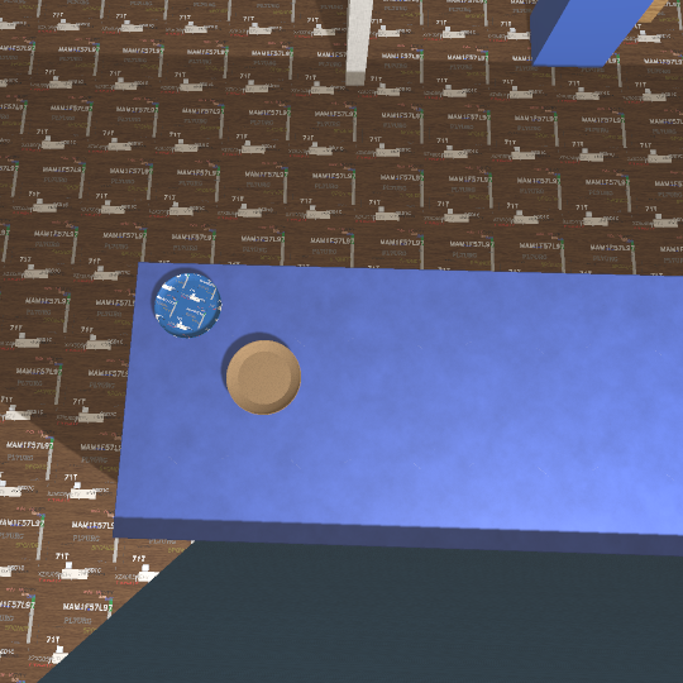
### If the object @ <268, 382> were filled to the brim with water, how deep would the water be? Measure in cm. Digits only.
1

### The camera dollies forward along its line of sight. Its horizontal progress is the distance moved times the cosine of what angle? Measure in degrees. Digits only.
80

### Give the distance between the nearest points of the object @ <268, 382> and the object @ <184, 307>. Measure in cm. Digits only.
8

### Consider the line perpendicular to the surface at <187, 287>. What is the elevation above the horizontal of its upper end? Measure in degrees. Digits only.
90

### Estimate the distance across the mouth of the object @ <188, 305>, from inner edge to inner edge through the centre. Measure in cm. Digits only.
15

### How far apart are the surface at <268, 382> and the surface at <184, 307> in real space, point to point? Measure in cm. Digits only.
25

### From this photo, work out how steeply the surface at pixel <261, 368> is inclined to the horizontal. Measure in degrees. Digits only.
0

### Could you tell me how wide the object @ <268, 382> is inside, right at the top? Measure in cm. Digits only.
16

